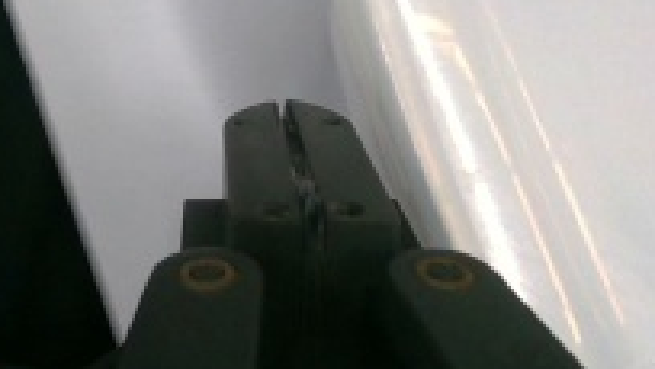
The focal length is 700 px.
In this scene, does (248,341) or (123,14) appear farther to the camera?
(123,14)

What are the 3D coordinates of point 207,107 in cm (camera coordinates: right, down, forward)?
(-2.6, -1.7, 14.7)

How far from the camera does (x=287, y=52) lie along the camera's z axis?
5.78 inches

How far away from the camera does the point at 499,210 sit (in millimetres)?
141

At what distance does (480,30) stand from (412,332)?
0.318 ft

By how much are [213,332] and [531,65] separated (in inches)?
4.36

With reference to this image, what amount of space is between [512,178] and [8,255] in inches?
5.89

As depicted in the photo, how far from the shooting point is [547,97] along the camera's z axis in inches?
6.08

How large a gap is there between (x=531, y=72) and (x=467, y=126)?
0.082 ft

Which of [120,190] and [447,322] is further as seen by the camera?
[120,190]

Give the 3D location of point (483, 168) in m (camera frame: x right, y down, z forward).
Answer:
(0.029, -0.003, 0.139)

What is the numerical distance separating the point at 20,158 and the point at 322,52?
117 mm

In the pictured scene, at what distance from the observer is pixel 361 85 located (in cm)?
14.1

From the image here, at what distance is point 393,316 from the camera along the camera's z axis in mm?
74

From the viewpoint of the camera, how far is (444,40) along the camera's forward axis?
0.144 m

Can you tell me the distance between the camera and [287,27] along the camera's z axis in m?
0.149

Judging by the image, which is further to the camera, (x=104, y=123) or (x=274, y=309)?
(x=104, y=123)

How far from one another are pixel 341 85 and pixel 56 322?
125mm

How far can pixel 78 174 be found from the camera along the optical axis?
0.472ft

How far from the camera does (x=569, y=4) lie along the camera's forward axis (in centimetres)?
15.6

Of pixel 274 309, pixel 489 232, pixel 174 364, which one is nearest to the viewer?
pixel 174 364

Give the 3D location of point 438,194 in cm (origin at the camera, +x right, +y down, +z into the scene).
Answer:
(1.9, 0.1, 13.1)

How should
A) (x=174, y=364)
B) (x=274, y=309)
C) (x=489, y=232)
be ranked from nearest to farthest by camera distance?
1. (x=174, y=364)
2. (x=274, y=309)
3. (x=489, y=232)
